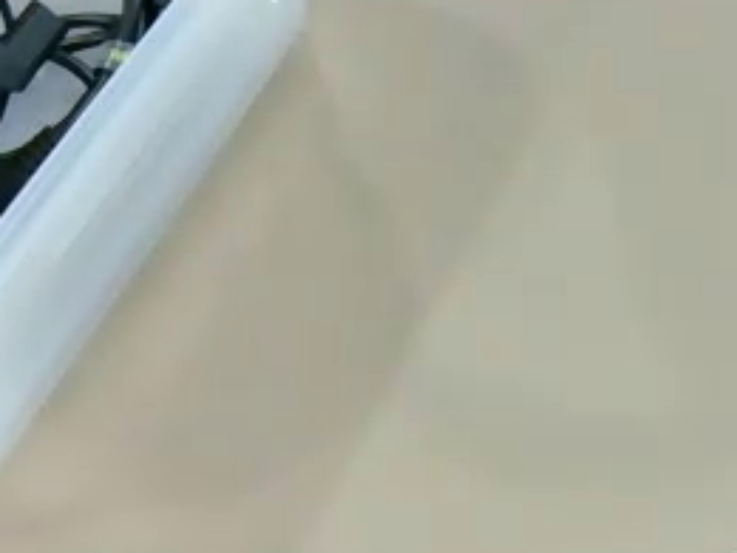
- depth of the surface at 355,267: 0.394 metres
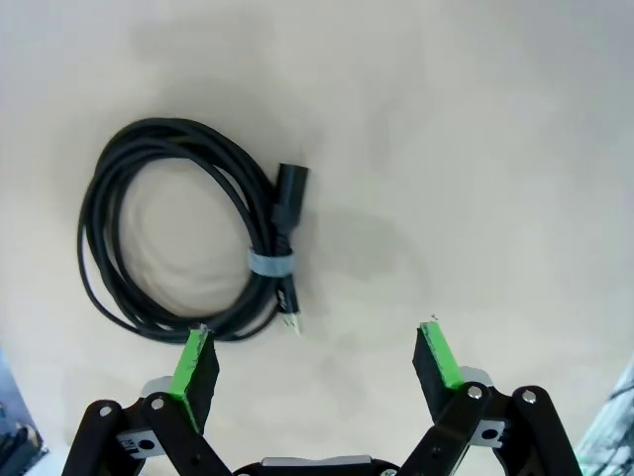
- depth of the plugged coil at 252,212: 0.180 metres
